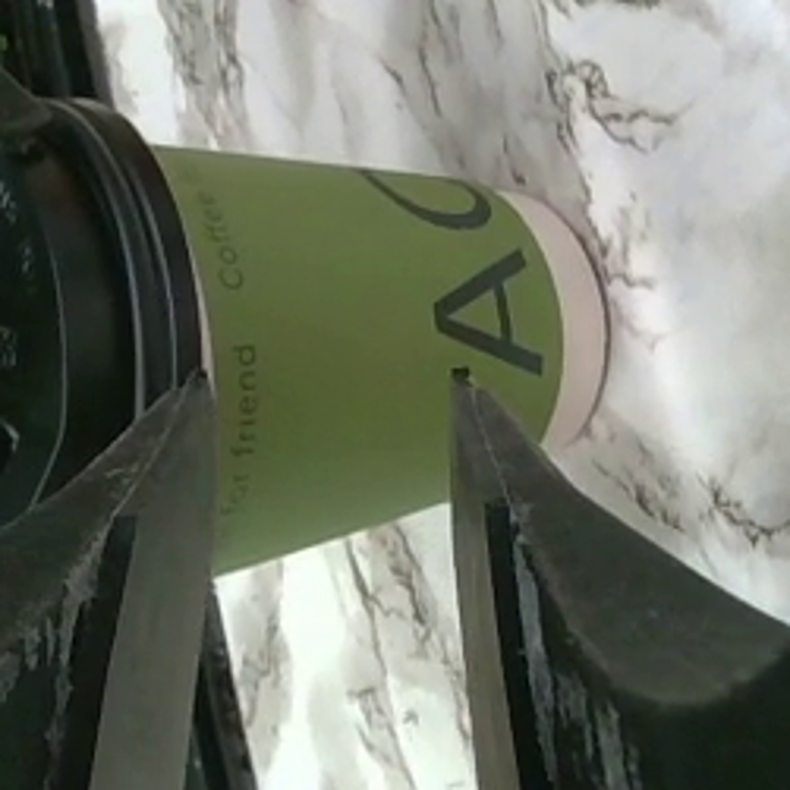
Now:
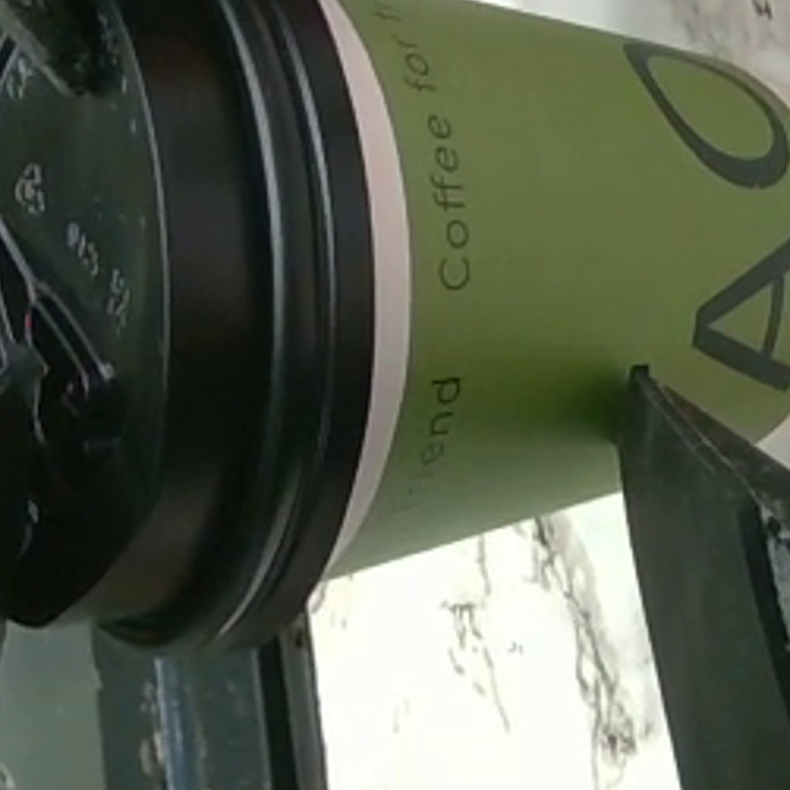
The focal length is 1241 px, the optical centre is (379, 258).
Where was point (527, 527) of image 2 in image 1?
[405, 606]
